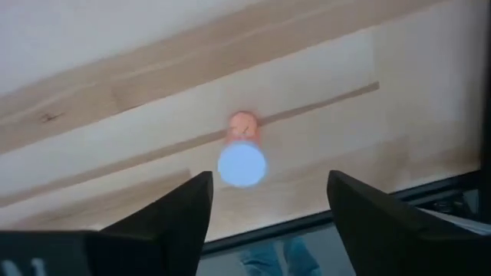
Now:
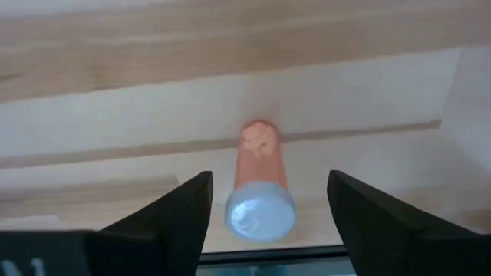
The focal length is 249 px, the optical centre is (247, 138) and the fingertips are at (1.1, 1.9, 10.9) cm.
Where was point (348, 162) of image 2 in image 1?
[316, 131]
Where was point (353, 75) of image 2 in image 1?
[300, 63]
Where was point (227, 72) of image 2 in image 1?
[211, 80]
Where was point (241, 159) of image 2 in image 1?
[231, 143]
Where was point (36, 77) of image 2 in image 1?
[78, 111]
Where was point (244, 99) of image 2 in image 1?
[226, 97]
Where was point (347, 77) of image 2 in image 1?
[296, 65]
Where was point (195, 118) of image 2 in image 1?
[193, 119]
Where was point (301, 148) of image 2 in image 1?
[276, 127]
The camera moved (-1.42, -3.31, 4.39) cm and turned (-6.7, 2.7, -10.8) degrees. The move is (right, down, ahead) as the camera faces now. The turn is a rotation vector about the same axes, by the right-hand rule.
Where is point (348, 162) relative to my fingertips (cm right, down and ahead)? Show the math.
In image 1: (316, 131)
Lens distortion: small
Corrected for the turn = (316, 131) rotated by (6.7, -2.7, 10.8) degrees = (307, 114)
Parallax in y = 114 - 162 = -48 px
Pixels from centre = 114 - 138 = -24 px
Depth = (focal length × move down - pixels from centre × move ahead) / parallax = (249 × (-3.31) - (-24) × 4.39) / (-48) = (-824.19 - (-105.36)) / (-48) = -718.83 / (-48) = 15.0 cm
Right of the camera = (x - centre x) × depth / focal length = (348 - 247) × 15.0 / 249 = 6.1 cm
Down from the camera = (y - centre y) × depth / focal length = (162 - 138) × 15.0 / 249 = 1.4 cm
From the fingertips = (right, down, depth) - fingertips = (6.1, 1.4, 15.0) - (1.1, 1.9, 10.9) = (5.0, -0.5, 4.1) cm
Between the fingers? no
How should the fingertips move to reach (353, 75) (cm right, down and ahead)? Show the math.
In image 1: (300, 63)
Lens distortion: small
Corrected for the turn = (300, 63) rotated by (6.7, -2.7, 10.8) degrees = (306, 42)
Parallax in x = 306 - 353 = -47 px
Pixels from centre = 306 - 247 = 59 px
Depth = (focal length × move right - pixels from centre × move ahead) / parallax = (249 × (-1.42) - 59 × 4.39) / (-47) = (-353.58 - 259.01) / (-47) = -612.59 / (-47) = 13.0 cm
Right of the camera = (x - centre x) × depth / focal length = (353 - 247) × 13.0 / 249 = 5.5 cm
Down from the camera = (y - centre y) × depth / focal length = (75 - 138) × 13.0 / 249 = -3.3 cm
From the fingertips = (right, down, depth) - fingertips = (5.5, -3.3, 13.0) - (1.1, 1.9, 10.9) = (4.4, -5.2, 2.1) cm
Between the fingers? no
